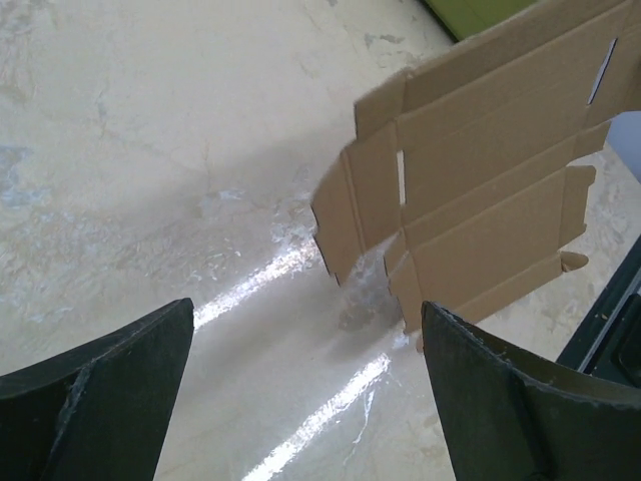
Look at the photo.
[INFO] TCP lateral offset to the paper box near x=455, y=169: 3.1 inches to the right
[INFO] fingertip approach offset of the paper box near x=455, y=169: 3.6 inches
